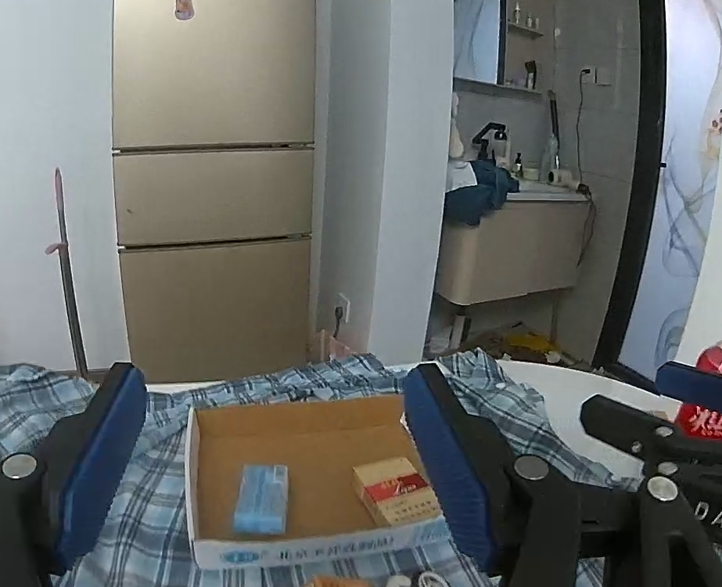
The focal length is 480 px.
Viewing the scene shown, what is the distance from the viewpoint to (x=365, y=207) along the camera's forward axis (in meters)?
1.57

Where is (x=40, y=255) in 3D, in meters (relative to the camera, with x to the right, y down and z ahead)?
(-1.131, -0.115, 1.432)

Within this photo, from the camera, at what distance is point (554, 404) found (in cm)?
60.7

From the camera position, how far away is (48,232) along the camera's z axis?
1.42 meters

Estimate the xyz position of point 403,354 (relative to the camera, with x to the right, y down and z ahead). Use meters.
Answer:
(0.157, 0.224, 1.746)

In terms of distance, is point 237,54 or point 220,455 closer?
point 220,455

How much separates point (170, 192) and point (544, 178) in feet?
5.56

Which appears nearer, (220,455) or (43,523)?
(43,523)

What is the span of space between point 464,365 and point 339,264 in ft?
3.86

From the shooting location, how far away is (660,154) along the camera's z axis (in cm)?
172.1

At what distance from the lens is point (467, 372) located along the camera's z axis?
0.66 metres

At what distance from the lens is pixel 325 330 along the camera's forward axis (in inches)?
71.50

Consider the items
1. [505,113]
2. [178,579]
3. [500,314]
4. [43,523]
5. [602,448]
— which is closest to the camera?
[43,523]

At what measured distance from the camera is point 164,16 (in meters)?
0.94

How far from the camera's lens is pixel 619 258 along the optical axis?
2.00 m

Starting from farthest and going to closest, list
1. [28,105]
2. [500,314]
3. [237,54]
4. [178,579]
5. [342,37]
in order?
[500,314]
[342,37]
[28,105]
[237,54]
[178,579]

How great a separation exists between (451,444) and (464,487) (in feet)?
0.03

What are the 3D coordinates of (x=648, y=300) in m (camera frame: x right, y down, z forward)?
(1.317, 0.063, 1.903)

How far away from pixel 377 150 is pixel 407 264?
0.39m

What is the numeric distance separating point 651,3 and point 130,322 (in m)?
2.36

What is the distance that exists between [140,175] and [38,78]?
68.7 centimetres

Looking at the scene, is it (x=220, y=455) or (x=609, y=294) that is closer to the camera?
(x=220, y=455)

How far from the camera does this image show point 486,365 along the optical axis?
25.71 inches
